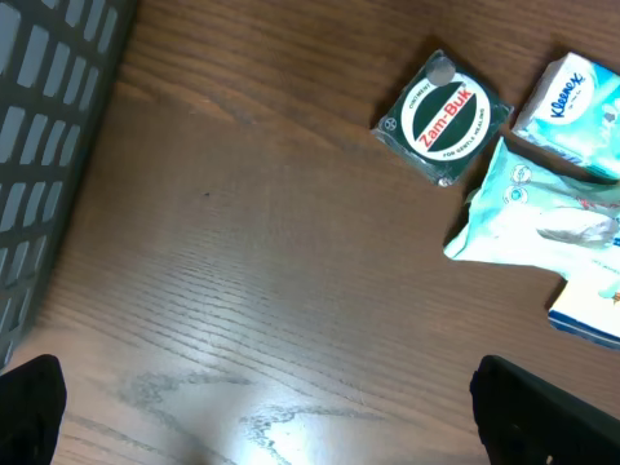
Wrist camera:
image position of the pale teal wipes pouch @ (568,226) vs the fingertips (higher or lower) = higher
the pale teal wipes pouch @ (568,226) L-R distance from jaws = 0.188 m right
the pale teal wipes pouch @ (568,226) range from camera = 0.256 m
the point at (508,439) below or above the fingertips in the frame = below
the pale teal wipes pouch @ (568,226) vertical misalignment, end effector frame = 0.037 m down
